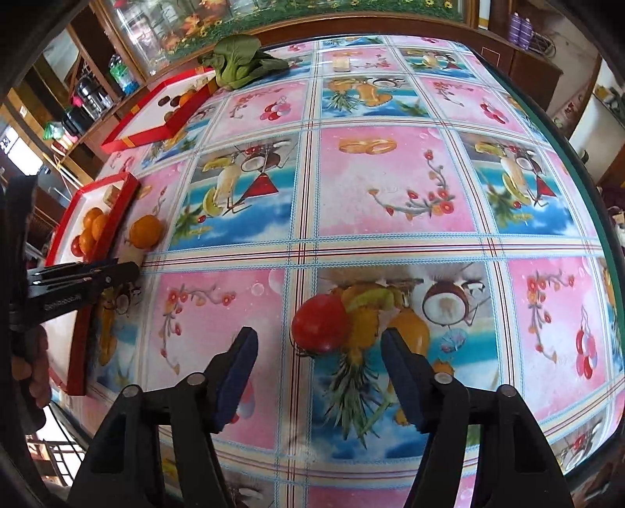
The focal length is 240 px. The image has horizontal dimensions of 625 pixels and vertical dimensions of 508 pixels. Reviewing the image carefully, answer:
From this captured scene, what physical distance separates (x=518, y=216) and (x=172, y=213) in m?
0.335

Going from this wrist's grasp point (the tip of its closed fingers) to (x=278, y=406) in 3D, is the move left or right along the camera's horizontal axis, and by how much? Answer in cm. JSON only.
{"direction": "left", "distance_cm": 2.7}

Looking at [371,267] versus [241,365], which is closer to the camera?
[241,365]

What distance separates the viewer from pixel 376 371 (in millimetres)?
133

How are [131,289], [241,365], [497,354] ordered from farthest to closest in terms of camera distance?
[131,289]
[497,354]
[241,365]

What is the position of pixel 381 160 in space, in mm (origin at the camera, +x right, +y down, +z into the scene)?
(55, -95, 192)

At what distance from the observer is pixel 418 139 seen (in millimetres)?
197

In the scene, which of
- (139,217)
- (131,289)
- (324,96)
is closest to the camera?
(131,289)

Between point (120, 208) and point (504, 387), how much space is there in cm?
37.6

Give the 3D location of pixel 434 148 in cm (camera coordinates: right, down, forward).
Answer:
(11.1, -11.5, 19.0)

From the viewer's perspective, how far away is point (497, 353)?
0.394 ft

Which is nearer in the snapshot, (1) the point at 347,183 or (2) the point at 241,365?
(2) the point at 241,365

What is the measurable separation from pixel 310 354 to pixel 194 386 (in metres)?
0.086

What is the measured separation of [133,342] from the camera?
0.548 feet

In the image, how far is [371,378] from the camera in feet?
0.433

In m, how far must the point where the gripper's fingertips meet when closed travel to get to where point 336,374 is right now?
0.030

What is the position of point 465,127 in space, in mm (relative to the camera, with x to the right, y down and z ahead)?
(164, -158, 197)

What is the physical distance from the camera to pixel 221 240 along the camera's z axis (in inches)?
7.41

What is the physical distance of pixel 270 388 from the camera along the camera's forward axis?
13.8cm

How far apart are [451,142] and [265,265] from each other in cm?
21.3

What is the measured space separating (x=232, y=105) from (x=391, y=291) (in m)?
0.343

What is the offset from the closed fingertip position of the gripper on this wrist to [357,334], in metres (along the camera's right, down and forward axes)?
(0.023, 0.004, 0.015)

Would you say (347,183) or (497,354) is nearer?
(497,354)

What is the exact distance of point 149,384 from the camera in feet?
0.491

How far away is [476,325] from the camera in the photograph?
0.131 meters

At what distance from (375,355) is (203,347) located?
0.121 m

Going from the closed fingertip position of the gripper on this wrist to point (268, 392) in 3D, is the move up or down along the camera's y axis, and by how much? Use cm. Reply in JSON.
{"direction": "down", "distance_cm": 4.3}
